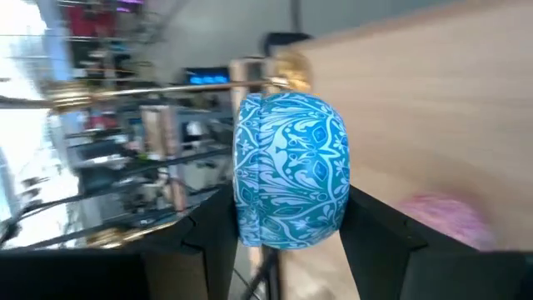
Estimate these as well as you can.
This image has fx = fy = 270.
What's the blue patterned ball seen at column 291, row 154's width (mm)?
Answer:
about 38mm
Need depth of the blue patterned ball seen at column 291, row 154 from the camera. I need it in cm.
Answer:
about 8.4cm
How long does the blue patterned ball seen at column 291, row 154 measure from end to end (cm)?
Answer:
about 5.6cm
